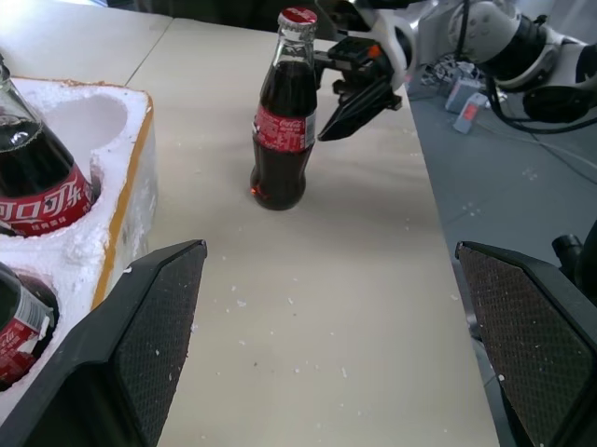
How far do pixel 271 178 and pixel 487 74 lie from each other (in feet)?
0.87

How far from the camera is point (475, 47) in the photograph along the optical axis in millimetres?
353

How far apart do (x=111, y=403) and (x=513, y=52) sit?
1.415 ft

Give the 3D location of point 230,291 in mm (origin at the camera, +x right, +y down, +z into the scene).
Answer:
(-55, 53, 296)

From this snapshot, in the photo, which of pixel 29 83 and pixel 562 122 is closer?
pixel 29 83

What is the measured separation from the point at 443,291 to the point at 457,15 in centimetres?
25.2

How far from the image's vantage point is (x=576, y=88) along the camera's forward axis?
0.35m

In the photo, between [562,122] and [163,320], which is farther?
[562,122]

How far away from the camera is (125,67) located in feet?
1.64

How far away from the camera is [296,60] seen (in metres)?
0.27

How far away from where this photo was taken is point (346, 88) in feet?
1.15

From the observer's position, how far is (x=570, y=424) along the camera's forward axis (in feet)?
0.20

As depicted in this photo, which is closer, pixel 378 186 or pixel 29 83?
pixel 29 83

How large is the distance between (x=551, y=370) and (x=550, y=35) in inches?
16.24

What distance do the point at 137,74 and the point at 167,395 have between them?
20.32 inches

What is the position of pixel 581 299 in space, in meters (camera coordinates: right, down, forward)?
(0.053, 0.014, 0.068)

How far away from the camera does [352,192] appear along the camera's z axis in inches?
15.45

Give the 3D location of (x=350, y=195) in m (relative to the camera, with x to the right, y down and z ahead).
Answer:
(0.054, -0.032, 0.389)

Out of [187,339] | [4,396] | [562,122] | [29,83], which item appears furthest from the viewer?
[562,122]

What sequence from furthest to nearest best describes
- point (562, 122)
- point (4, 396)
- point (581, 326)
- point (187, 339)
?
point (562, 122)
point (4, 396)
point (187, 339)
point (581, 326)

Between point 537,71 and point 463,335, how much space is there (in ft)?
0.90

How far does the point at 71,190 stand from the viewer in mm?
207

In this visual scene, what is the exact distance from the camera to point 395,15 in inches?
12.98
